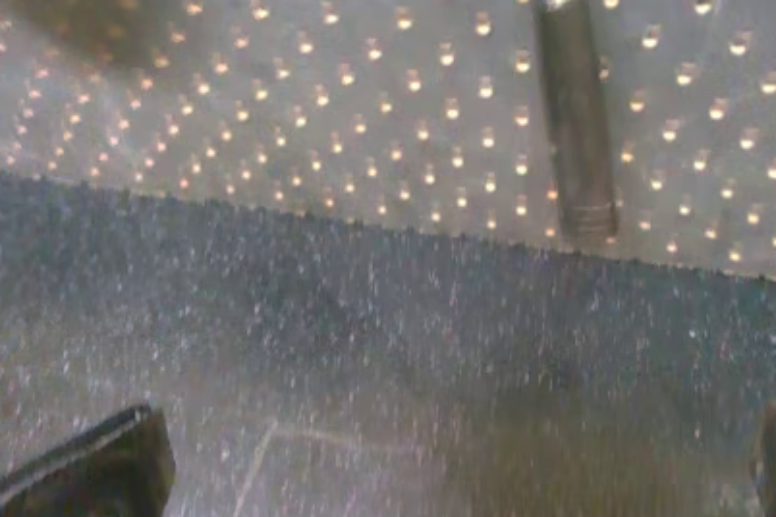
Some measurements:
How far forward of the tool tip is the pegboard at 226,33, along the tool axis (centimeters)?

15.8 cm

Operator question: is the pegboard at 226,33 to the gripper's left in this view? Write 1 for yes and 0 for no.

1

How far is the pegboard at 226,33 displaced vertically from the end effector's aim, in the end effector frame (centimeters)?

2.5 cm up

